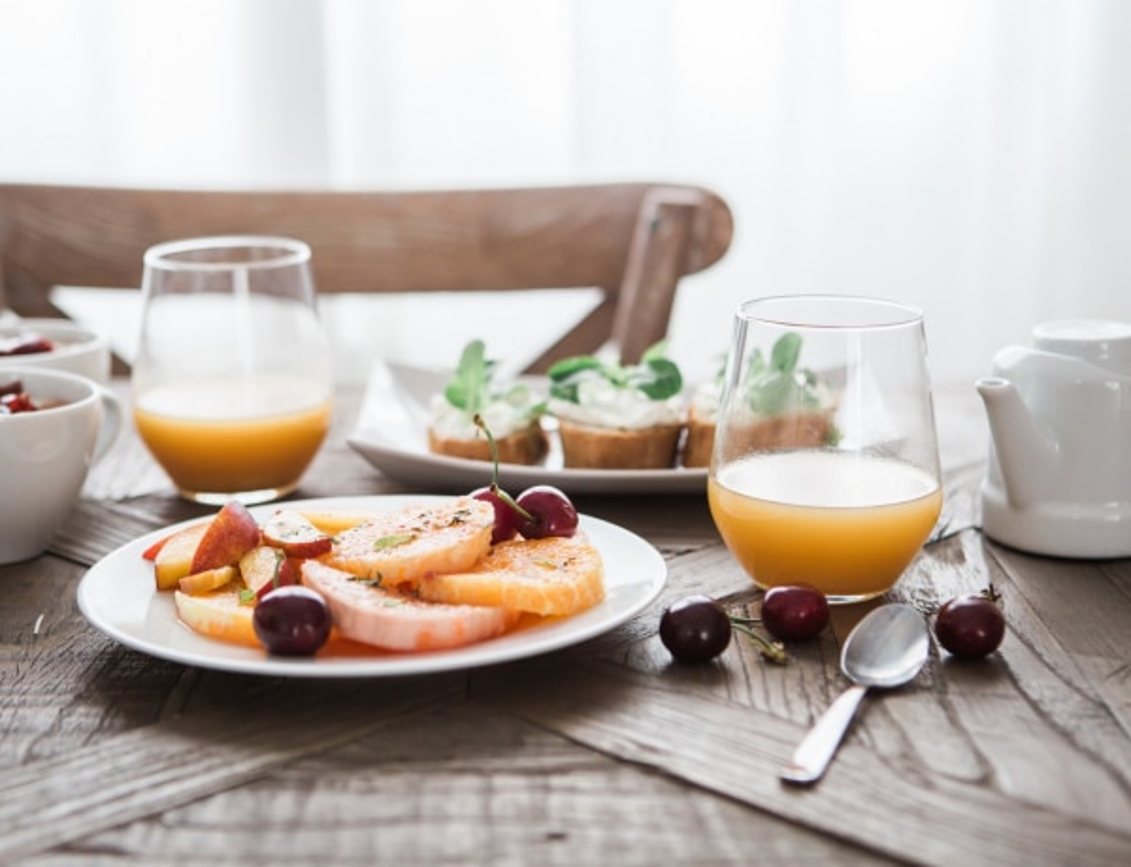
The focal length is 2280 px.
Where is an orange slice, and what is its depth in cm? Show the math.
Pixel: (526, 577)
Endpoints: (417, 588), (604, 572)
Apparent size = √((604 − 417)² + (588 − 572)²) = 188 px
Physical size ≈ 6.4 cm
Distance = focal length × physical size ÷ apparent size = 2280 × 6.4 ÷ 188 = 77.6 cm
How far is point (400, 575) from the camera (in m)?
0.767
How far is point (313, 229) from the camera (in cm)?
135.4
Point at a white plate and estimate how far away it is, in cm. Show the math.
Pixel: (170, 637)
Endpoints: (85, 615), (662, 587)
Apparent size = √((662 − 85)² + (615 − 587)²) = 578 px
Physical size ≈ 19.8 cm
Distance = focal length × physical size ÷ apparent size = 2280 × 19.8 ÷ 578 = 78.1 cm
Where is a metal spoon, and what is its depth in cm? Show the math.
Pixel: (866, 668)
Endpoints: (792, 781), (915, 609)
Apparent size = √((915 − 792)² + (781 − 609)²) = 211 px
Physical size ≈ 7.1 cm
Distance = focal length × physical size ÷ apparent size = 2280 × 7.1 ÷ 211 = 76.7 cm
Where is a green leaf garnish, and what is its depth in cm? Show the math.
Pixel: (619, 376)
Endpoints: (547, 376), (681, 374)
Apparent size = √((681 − 547)² + (376 − 374)²) = 134 px
Physical size ≈ 6.0 cm
Distance = focal length × physical size ÷ apparent size = 2280 × 6.0 ÷ 134 = 102.1 cm
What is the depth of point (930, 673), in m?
0.766
